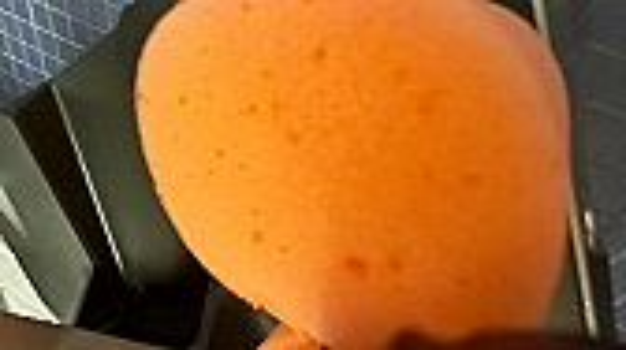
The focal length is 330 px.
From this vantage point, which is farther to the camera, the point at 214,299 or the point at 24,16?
the point at 24,16

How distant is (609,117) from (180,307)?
1.592 ft

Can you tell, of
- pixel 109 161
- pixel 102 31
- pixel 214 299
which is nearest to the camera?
pixel 214 299

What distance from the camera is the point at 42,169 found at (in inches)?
12.95

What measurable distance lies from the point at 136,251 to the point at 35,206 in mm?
131

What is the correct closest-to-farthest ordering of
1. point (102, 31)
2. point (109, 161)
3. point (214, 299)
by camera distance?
point (214, 299)
point (109, 161)
point (102, 31)

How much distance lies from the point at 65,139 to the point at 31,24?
19.07 inches

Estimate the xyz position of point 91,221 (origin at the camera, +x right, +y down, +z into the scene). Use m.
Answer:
(-0.233, 0.048, 0.354)

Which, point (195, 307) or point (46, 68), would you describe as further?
point (46, 68)

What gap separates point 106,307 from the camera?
356mm

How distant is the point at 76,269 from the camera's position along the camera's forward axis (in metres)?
0.375

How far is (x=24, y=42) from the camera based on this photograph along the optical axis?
26.53 inches

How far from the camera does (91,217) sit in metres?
0.354

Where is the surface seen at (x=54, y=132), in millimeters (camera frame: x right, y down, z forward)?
(-261, -48, 338)

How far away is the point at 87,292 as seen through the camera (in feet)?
1.146

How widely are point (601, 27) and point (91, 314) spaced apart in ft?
1.945

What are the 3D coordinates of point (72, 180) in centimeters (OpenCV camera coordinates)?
(-24.7, 0.3, 34.5)

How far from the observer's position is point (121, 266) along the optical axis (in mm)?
368

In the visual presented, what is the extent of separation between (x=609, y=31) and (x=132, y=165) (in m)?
0.470

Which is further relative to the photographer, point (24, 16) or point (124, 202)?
point (24, 16)

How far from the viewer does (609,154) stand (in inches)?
13.79

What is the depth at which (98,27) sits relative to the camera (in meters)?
0.564

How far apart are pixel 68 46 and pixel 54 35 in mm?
38
